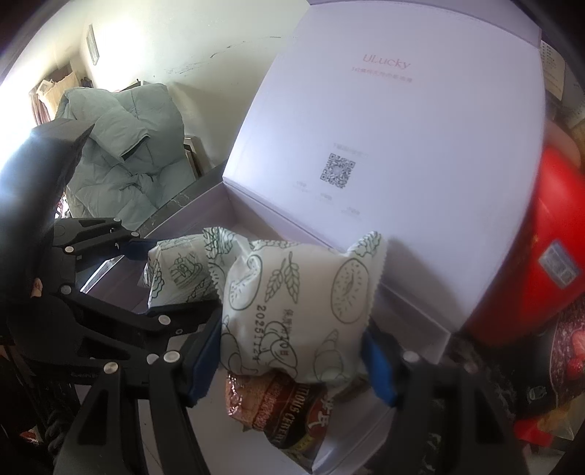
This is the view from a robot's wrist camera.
1. Tell me how far into the scene the spot at column 204, row 107 sits, measured from the camera.
0.522 m.
2. Need to know if the spot at column 146, row 161 is further from the camera than the spot at column 427, row 184. Return a boolean.
True
3. please estimate depth for the spot at column 113, row 307
0.088 m.
4. The spot at column 418, row 122 — depth?
0.099 m.
5. What's the camera depth reading for the spot at column 261, row 354?
0.084 m.
6. how far is the spot at column 261, row 354 from the spot at column 146, row 161 in real life
0.752 m.
7. Quick one: depth of the spot at column 374, row 244?
0.104 m.
8. dist the spot at column 113, row 307 to the spot at column 427, row 184?
0.182 m.
